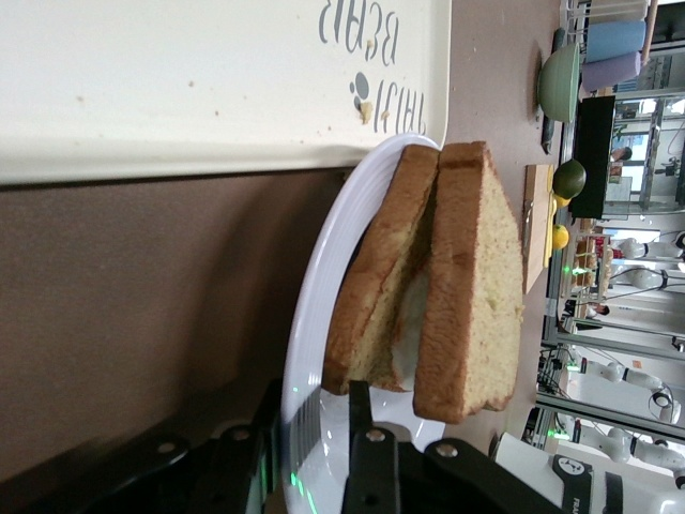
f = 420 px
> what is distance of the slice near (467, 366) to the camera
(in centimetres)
15.4 cm
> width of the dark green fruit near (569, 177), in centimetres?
6.5 cm
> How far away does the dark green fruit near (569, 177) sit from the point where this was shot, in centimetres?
89.2 cm
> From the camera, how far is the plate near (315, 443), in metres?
0.152 m
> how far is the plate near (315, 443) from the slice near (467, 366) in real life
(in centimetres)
6.3 cm
